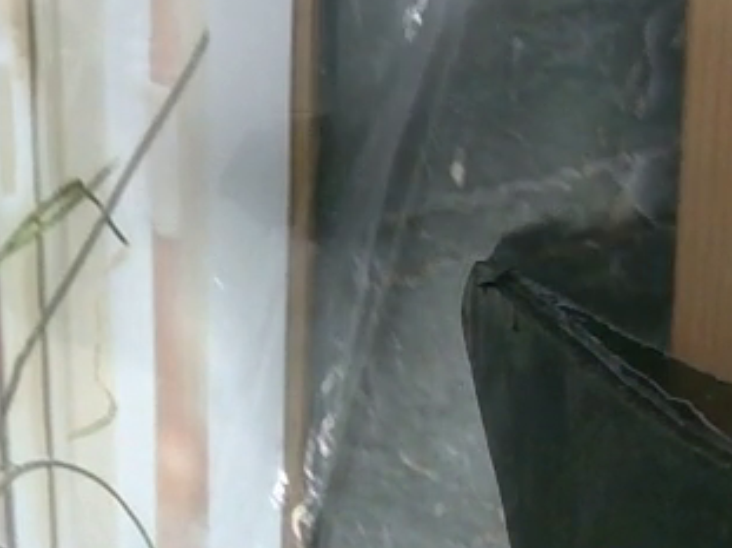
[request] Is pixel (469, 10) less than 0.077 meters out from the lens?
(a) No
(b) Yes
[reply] a
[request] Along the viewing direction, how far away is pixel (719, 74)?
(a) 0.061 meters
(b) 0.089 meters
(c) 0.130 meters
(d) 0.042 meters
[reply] c
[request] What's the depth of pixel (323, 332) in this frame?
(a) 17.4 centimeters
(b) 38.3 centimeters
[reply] a
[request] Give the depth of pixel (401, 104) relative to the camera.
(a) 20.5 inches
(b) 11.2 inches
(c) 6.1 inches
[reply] c
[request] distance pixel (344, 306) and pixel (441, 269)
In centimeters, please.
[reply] 1.9 centimeters
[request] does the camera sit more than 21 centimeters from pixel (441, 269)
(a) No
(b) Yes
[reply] a
